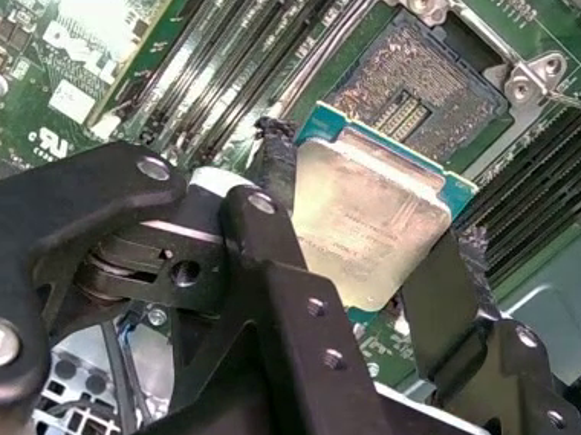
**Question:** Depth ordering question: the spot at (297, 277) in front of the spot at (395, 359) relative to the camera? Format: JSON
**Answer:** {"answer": true}

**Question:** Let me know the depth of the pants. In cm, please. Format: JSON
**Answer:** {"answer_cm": null}

